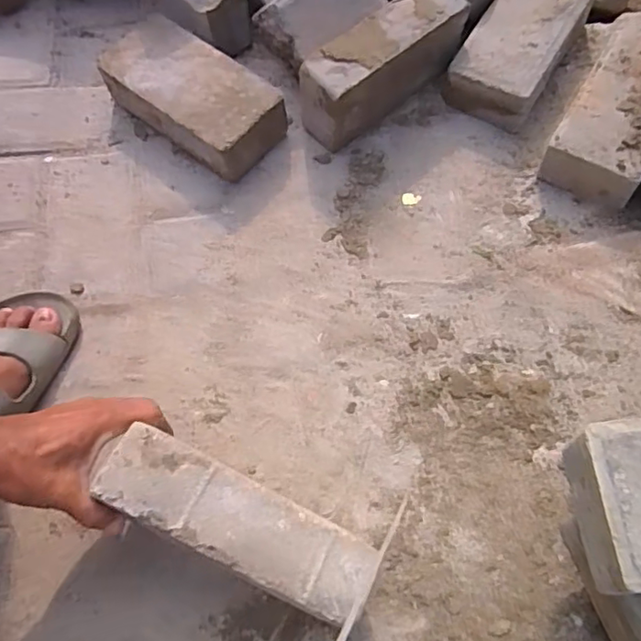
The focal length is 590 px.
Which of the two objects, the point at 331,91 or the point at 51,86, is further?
the point at 51,86

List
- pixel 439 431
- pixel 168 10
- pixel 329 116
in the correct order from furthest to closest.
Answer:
pixel 168 10
pixel 329 116
pixel 439 431

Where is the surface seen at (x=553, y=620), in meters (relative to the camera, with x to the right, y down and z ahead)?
(0.200, 0.258, 0.495)

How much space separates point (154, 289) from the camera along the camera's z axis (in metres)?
0.64

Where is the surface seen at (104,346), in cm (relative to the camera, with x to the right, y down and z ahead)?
(-22.1, 2.6, 61.2)

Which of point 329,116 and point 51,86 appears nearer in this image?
point 329,116

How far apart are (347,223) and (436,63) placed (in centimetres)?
22.7

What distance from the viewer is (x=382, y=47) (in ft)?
2.07

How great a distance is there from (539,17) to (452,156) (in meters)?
0.19

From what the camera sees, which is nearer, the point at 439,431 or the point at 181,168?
the point at 439,431

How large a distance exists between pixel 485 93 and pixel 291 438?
0.45 meters

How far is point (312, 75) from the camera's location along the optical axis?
622 mm

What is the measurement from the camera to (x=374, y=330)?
0.62m

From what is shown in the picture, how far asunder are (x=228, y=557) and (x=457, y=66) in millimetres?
582

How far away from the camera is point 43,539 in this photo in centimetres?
53.5

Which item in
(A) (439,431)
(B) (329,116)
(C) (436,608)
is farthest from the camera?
(B) (329,116)

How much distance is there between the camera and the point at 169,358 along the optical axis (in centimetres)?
60.8

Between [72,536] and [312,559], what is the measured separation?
9.66 inches

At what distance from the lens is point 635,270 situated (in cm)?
61.4

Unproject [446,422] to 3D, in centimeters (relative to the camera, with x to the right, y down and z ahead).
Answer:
(12.5, 10.1, 57.4)

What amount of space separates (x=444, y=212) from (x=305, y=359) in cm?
24.0

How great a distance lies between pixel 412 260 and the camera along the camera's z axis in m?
0.65

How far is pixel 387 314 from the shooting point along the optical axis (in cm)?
62.4
